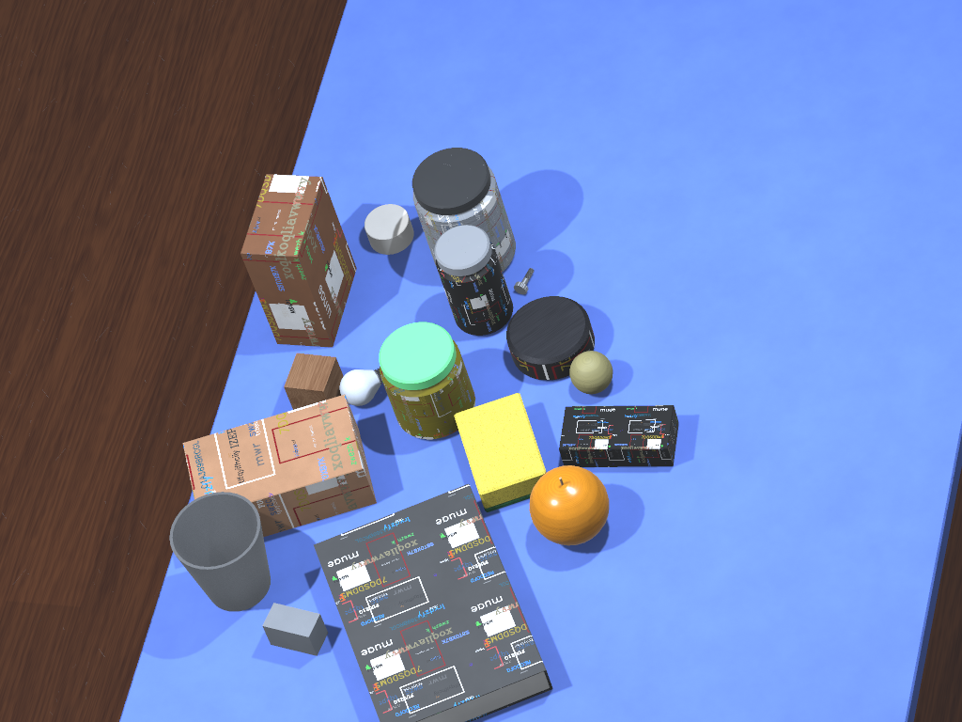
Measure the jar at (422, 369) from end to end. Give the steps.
Actual size ≈ 11.6 cm
Edges: (407, 325), (445, 435)
Apparent size = √((445 − 407)² + (435 − 325)²) = 116 px
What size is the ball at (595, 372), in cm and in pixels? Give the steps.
Actual size ≈ 4.2 cm
Edges: (569, 372), (612, 372)
Apparent size = 612 − 569 = 43 px
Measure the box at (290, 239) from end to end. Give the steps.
Actual size ≈ 18.8 cm
Edges: (266, 174), (330, 346)
Apparent size = √((330 − 266)² + (346 − 174)²) = 184 px
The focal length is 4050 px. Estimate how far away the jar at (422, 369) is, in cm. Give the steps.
Distance = focal length × actual size / apparent size = 4050 × 11.6 / 116 = 405.0 cm
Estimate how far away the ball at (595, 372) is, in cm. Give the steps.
Distance = focal length × actual size / apparent size = 4050 × 4.2 / 43 = 395.6 cm
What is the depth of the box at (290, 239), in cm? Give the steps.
Distance = focal length × actual size / apparent size = 4050 × 18.8 / 184 = 413.8 cm
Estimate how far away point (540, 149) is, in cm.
421.4
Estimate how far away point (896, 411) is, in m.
3.919
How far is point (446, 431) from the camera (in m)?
4.001
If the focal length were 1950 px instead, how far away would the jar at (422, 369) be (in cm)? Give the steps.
Distance = focal length × actual size / apparent size = 1950 × 11.6 / 116 = 195.0 cm
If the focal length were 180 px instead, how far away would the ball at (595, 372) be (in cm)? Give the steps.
Distance = focal length × actual size / apparent size = 180 × 4.2 / 43 = 17.6 cm
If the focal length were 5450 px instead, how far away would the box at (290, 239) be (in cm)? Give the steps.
Distance = focal length × actual size / apparent size = 5450 × 18.8 / 184 = 556.8 cm
